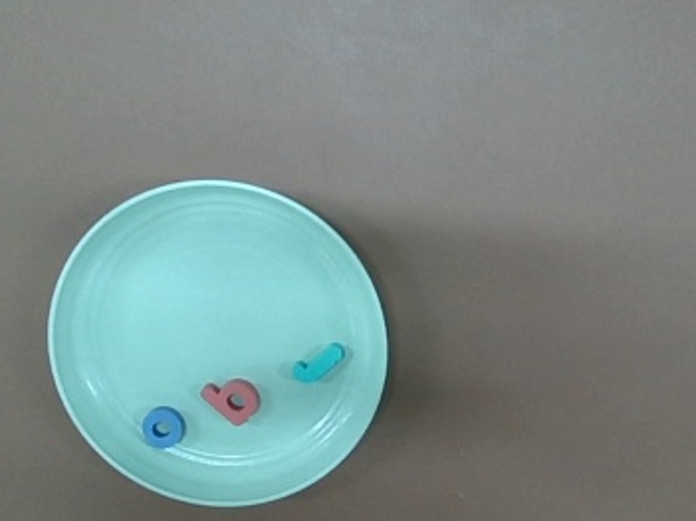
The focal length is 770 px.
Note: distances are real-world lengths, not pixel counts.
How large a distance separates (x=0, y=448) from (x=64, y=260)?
5.28 inches

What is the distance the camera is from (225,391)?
46.5 cm

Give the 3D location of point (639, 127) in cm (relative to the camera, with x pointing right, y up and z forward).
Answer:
(16.6, 7.5, 43.7)

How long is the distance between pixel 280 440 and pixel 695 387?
257mm

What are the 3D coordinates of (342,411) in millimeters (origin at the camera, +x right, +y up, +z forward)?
(-4, -92, 463)

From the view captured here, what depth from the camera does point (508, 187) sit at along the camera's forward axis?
447 mm

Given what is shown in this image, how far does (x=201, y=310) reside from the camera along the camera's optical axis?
46.4 cm

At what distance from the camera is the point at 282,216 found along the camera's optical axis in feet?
1.451

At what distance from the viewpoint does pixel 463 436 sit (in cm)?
47.6

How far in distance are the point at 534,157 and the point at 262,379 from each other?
0.209m

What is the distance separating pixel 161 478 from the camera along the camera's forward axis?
465 millimetres

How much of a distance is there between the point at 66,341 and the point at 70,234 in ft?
0.211

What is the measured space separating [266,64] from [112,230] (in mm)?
129

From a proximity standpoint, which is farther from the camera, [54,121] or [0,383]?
[0,383]

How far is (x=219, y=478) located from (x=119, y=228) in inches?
6.42

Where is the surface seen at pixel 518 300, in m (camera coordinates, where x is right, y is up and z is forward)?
(0.102, -0.024, 0.459)

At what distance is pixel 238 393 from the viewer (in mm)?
465

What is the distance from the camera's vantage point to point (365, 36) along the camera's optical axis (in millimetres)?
436

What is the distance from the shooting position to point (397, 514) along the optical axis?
488 mm

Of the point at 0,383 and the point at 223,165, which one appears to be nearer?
the point at 223,165
